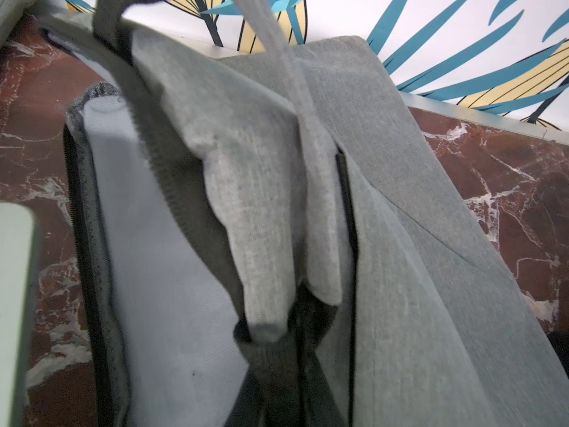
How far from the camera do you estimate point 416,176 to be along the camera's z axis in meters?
0.228

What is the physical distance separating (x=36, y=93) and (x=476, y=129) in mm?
477

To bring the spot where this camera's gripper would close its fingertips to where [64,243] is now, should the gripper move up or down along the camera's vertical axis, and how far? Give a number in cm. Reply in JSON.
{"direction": "up", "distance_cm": 2.7}

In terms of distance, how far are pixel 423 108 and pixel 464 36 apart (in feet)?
0.249

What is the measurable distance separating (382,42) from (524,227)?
0.252 m

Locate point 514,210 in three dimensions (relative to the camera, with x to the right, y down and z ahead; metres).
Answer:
(0.262, -0.004, 0.273)

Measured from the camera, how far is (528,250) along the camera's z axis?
10.27 inches

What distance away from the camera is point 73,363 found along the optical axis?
6.74 inches

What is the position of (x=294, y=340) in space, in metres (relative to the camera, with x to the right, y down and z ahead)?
(0.003, 0.038, 0.077)

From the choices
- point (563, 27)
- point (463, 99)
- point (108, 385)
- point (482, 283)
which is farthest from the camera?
point (463, 99)

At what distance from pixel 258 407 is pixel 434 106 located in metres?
0.376

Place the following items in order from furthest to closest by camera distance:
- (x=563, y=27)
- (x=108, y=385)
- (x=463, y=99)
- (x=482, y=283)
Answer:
(x=463, y=99) > (x=563, y=27) > (x=482, y=283) > (x=108, y=385)

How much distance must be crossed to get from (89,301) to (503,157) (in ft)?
1.463

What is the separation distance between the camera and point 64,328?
176 mm

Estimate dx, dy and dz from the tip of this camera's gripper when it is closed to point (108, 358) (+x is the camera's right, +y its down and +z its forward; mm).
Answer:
(-125, 46, 74)

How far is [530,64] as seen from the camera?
0.274 meters

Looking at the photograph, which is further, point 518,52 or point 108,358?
point 518,52

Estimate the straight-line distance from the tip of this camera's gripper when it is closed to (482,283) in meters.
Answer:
0.208

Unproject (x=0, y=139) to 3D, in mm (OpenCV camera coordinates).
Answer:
(-245, -60, 204)

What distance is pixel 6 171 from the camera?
0.198 metres

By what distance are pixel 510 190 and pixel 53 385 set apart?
461 millimetres

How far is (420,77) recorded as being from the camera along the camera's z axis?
0.305 m

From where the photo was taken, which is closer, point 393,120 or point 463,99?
point 393,120

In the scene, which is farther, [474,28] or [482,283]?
[474,28]

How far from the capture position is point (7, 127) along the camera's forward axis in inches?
8.18

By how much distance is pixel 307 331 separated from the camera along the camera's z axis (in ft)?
0.291

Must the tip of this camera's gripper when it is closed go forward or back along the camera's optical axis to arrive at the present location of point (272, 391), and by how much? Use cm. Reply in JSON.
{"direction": "back", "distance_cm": 2.7}
